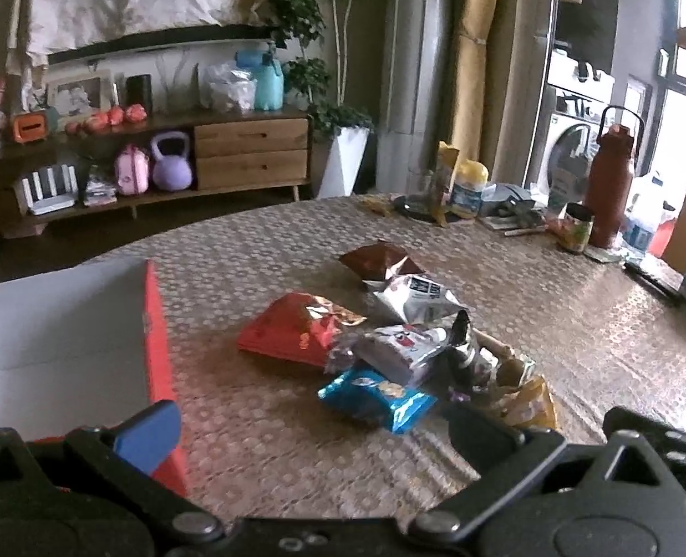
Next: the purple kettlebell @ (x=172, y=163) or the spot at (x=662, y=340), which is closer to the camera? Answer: The spot at (x=662, y=340).
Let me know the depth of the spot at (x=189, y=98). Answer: 1.79 m.
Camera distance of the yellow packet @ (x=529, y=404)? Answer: 0.35 m.
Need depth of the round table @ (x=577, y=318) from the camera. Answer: 0.54 m.
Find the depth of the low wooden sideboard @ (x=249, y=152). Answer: 1.72 m.
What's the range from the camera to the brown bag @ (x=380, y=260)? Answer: 0.53 m.
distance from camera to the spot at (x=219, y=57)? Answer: 1.75 m.
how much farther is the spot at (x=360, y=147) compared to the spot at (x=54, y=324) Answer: 1.60 m.
